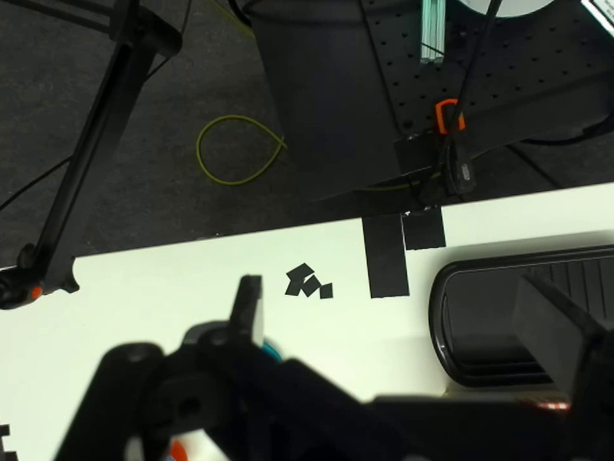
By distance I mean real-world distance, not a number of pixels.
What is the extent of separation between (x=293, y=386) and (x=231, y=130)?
1.601 m

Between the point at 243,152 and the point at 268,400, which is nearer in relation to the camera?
the point at 268,400

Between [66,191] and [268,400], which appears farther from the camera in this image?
[66,191]

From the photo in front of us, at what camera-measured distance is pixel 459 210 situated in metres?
0.615

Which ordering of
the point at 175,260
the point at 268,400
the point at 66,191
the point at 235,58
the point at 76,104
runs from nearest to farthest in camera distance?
the point at 268,400
the point at 66,191
the point at 175,260
the point at 235,58
the point at 76,104

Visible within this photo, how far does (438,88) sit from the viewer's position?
58.9cm

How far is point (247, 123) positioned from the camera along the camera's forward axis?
1612mm

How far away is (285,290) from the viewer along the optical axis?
0.656m

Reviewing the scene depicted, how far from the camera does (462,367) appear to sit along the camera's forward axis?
0.600m

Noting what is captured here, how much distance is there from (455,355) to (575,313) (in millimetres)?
510

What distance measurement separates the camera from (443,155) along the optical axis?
56.8 centimetres

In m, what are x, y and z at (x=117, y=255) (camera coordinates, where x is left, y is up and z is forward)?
(0.286, -0.038, 0.701)

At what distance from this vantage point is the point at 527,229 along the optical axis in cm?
60.0

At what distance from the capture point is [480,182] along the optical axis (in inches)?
56.08

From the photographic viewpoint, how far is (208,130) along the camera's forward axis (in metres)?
1.639

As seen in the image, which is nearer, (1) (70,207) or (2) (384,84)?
(1) (70,207)

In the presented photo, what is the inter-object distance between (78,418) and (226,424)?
0.118 feet

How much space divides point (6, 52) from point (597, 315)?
81.76 inches

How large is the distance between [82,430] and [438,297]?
55.3 cm

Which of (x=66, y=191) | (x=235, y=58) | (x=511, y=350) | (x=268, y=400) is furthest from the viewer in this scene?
(x=235, y=58)

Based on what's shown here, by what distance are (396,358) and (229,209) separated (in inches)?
43.71

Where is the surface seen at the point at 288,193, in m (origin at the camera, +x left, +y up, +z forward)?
(0.063, 0.128, 1.595)

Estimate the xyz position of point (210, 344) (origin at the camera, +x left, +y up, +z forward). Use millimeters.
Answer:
(23, -28, 113)
